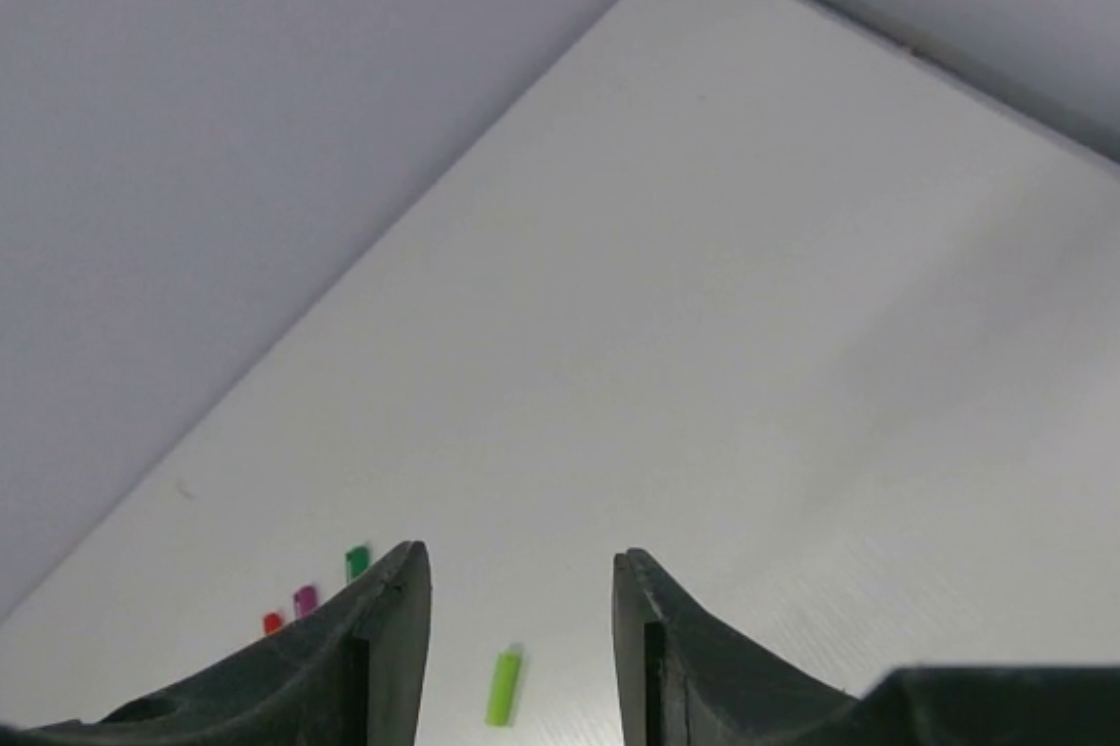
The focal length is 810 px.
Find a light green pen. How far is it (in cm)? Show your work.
Position in the image: (507, 660)
Endpoints: (496, 727), (510, 648)
Apparent size = √((510 − 496)² + (727 − 648)²) = 80 px
Physical size ≈ 4.4 cm
Depth = focal length × physical size ÷ apparent size = 810 × 4.4 ÷ 80 = 44.6 cm
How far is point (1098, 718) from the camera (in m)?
0.037
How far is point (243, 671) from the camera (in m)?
0.084
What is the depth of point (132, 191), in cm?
57.4
